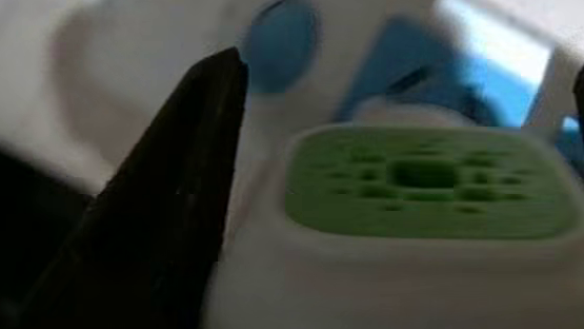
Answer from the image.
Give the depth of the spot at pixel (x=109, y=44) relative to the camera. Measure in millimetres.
169 mm.
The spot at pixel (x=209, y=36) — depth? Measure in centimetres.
16.4 cm.
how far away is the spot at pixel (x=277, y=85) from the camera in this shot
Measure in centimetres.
16.6 cm.
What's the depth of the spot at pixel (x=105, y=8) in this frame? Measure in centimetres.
16.6 cm.
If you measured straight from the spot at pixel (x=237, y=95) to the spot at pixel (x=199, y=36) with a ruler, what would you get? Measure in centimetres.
5.7 cm.
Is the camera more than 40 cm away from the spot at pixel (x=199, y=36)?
No.
